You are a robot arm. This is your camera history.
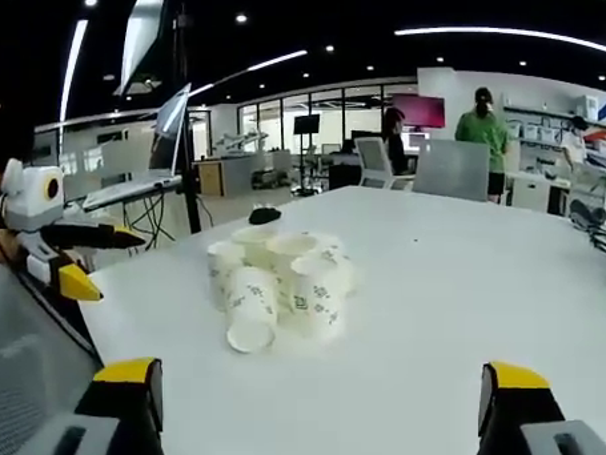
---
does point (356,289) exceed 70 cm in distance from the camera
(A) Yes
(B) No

B

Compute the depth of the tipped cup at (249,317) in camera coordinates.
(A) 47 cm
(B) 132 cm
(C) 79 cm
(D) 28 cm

D

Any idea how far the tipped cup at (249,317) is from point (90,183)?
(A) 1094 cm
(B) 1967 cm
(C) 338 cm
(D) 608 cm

D

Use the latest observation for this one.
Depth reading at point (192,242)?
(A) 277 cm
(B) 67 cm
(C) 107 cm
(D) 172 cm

B

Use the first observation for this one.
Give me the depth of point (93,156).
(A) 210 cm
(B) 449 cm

B

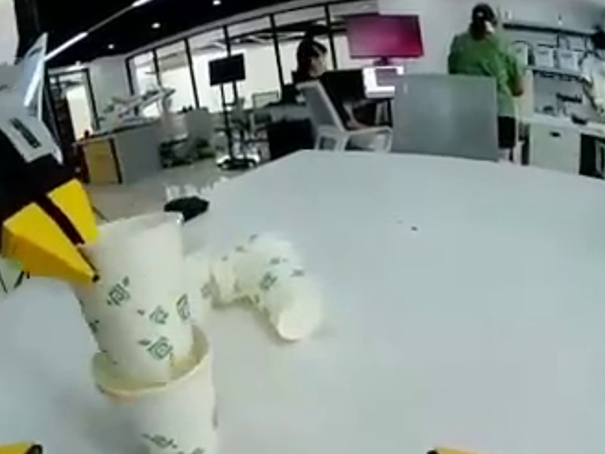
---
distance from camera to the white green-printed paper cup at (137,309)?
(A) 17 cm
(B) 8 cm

A

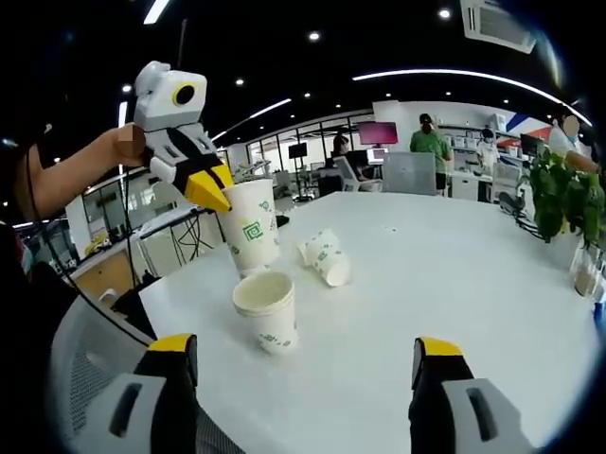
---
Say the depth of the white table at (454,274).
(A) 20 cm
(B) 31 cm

B

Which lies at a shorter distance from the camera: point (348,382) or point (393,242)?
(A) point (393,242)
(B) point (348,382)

B

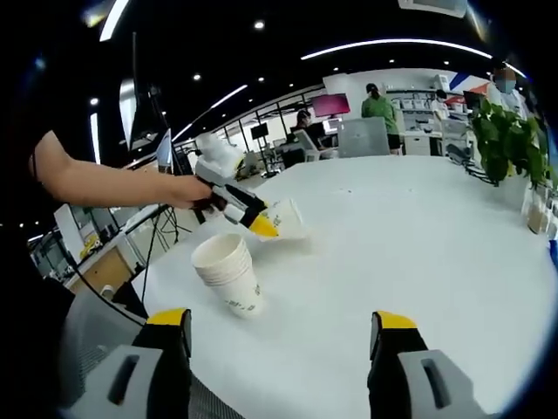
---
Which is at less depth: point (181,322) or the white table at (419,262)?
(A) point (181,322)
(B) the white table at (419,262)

A

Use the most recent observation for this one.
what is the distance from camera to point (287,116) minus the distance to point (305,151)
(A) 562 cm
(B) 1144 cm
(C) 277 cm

C

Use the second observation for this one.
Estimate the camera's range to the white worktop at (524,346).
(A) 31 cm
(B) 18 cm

A

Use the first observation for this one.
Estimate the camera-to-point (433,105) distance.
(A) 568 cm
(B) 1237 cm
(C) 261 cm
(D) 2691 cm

C

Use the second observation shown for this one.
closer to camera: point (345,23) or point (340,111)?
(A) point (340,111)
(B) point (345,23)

A

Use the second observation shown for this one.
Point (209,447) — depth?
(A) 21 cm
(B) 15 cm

A

